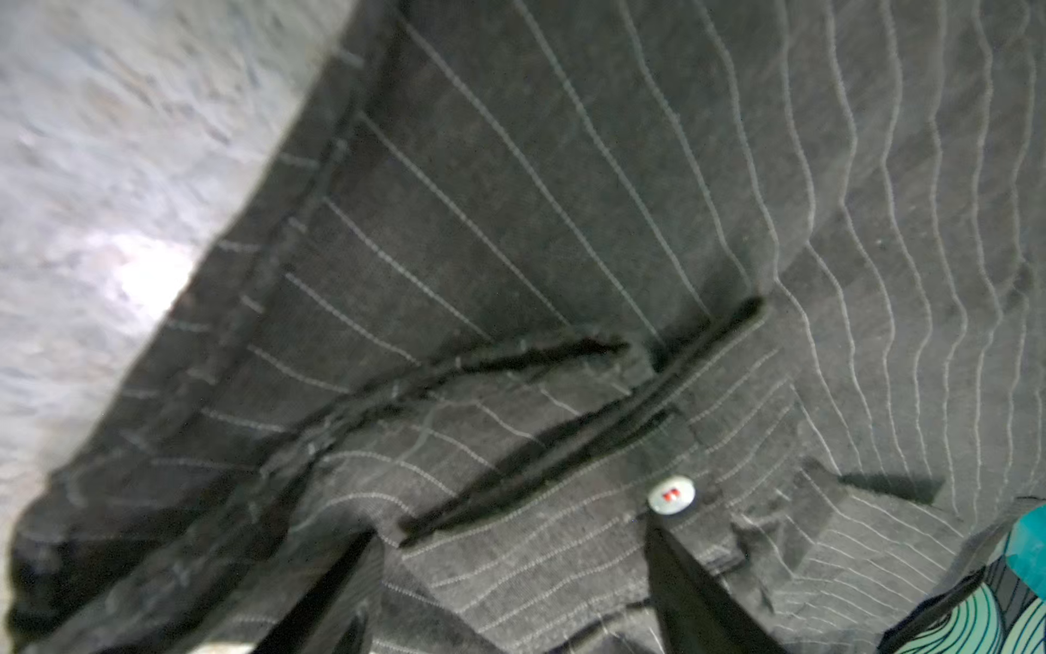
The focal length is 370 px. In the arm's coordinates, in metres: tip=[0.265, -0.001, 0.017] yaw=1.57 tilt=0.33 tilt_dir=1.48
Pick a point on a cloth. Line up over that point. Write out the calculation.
Cloth: pixel (539, 171)
Going straight down, the gripper lands at: (512, 548)
Error right in the picture: about 0.006 m
Error up in the picture: about 0.083 m
Picture right, in the arm's axes = (cos(yaw), sin(yaw)) = (cos(1.57), sin(1.57)) = (0.001, 1.000)
Picture up, in the arm's axes = (-sin(yaw), cos(yaw)) = (-1.000, 0.001)
Move = error right * picture right + error up * picture up = 0.006 * (0.001, 1.000) + 0.083 * (-1.000, 0.001) = (-0.083, 0.006) m
New position = tip + move = (0.265, -0.001) + (-0.083, 0.006) = (0.182, 0.005) m
Distance to move = sqrt((-0.083)^2 + 0.006^2) = 0.083 m
Already lined up (within 0.02 m)? 0.083 >= 0.02, so no
